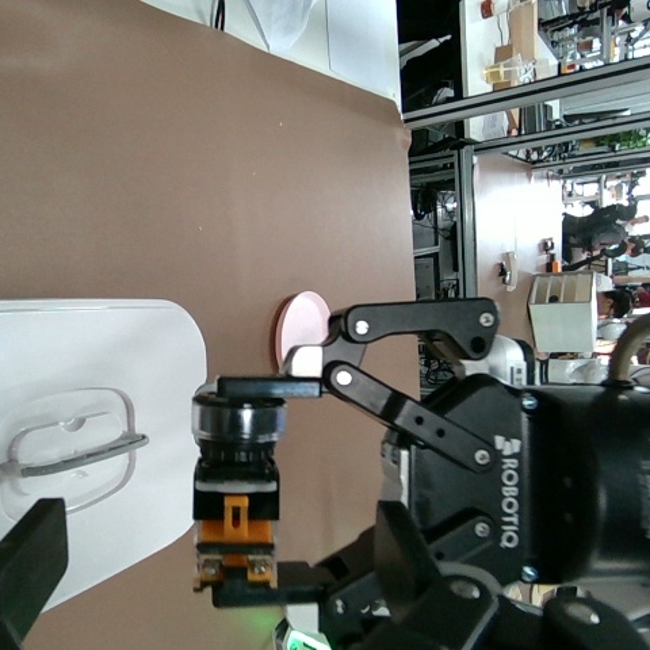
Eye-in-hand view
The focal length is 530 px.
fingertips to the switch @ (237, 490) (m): 0.014
